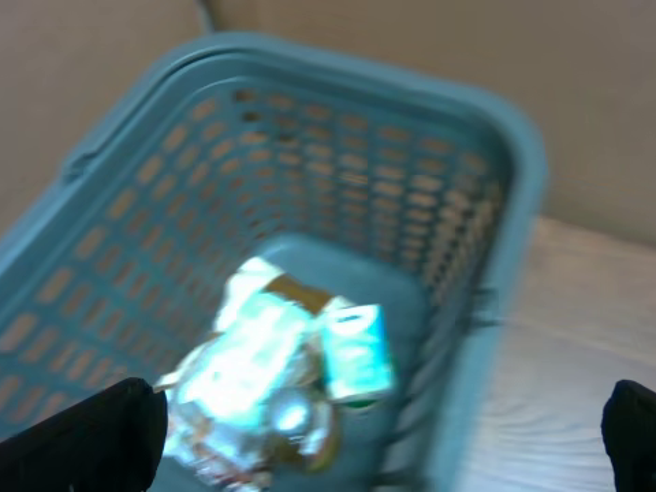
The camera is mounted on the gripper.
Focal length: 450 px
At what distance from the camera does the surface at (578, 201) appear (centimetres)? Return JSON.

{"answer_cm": 54.9}

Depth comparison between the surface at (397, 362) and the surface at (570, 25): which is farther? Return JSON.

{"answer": "surface at (397, 362)"}

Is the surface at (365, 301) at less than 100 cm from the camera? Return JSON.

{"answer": true}

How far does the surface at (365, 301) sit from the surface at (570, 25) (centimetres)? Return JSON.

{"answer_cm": 34.7}

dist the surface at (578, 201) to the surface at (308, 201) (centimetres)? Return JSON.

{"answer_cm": 35.1}

